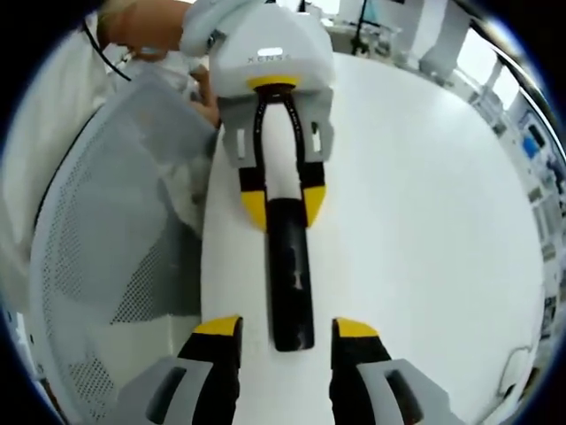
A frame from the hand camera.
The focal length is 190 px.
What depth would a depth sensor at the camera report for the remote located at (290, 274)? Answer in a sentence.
The estimated depth of the remote located at (290, 274) from the camera is 174 millimeters.
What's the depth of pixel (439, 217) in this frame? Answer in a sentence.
The range from the camera to pixel (439, 217) is 213 millimeters.
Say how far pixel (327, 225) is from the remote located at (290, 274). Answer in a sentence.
As the crow flies, pixel (327, 225) to the remote located at (290, 274) is 73 millimeters.
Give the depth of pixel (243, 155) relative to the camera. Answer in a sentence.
The picture puts pixel (243, 155) at a depth of 150 millimeters.
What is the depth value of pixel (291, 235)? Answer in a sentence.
From where the picture was taken, pixel (291, 235) is about 187 millimeters away.
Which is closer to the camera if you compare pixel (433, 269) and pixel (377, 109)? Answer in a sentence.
Of pixel (433, 269) and pixel (377, 109), the shallower in depth is pixel (433, 269).
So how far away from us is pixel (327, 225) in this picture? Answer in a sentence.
Along the camera's viewing axis, pixel (327, 225) is 209 millimeters out.
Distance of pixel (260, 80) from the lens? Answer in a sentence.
The range from the camera to pixel (260, 80) is 71 millimeters.
